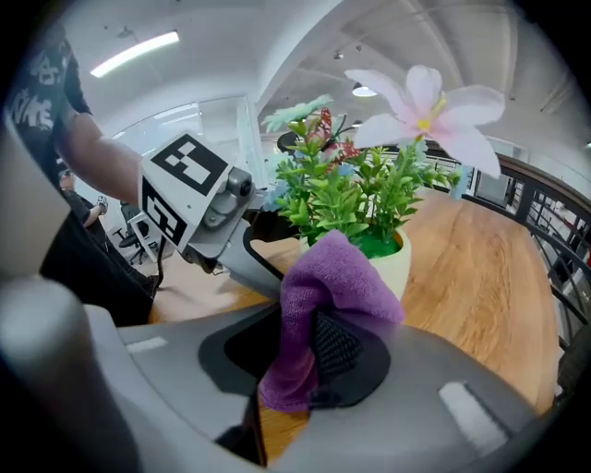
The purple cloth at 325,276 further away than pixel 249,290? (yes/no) no
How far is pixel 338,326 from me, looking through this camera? The camera is 7 cm from pixel 338,326.
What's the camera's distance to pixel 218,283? The camera is 20 cm from pixel 218,283.
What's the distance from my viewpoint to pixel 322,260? 10 cm.
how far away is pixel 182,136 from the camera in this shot About 9 cm from the camera.
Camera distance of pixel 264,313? Its depth is about 8 cm.
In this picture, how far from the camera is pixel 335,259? 9 cm.
